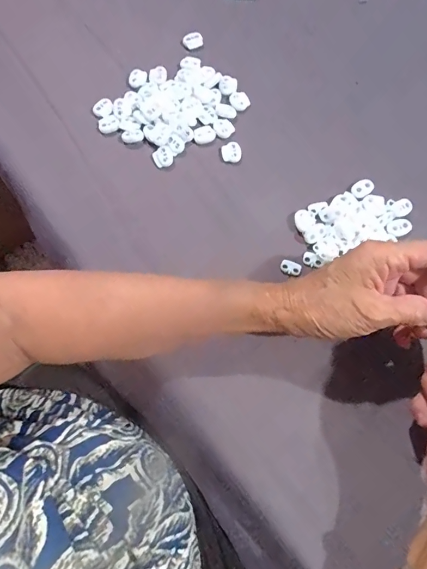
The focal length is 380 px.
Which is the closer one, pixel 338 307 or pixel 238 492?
pixel 338 307

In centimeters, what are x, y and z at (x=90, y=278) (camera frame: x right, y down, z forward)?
(-9.6, -0.5, 29.7)

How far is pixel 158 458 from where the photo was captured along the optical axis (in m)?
0.353

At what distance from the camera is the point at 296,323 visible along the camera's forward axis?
273mm

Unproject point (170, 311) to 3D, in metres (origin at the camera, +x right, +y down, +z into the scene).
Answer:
(-0.033, 0.021, 0.288)

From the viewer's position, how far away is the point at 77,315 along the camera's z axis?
290mm

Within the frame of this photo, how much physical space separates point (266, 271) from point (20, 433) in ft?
0.824

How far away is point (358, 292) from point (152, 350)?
6.41 inches

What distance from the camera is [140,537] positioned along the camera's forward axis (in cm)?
28.3

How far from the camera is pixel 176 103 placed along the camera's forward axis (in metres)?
0.390

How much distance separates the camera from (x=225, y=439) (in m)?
0.327

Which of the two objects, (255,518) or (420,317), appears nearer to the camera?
(420,317)

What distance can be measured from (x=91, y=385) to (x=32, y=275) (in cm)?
16.4

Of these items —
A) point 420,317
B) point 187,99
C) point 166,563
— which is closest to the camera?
point 420,317

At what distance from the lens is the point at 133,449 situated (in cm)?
33.8

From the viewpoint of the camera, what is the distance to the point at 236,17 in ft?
1.538

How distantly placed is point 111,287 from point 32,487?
0.472 ft

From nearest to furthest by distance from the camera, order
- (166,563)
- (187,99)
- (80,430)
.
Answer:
(166,563), (80,430), (187,99)

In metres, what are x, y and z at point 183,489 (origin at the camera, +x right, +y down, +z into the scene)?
(-0.029, 0.198, 0.366)

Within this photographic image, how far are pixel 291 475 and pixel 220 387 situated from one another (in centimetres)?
9.0

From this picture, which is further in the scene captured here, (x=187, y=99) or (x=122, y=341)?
(x=187, y=99)

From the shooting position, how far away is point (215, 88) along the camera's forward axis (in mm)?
405
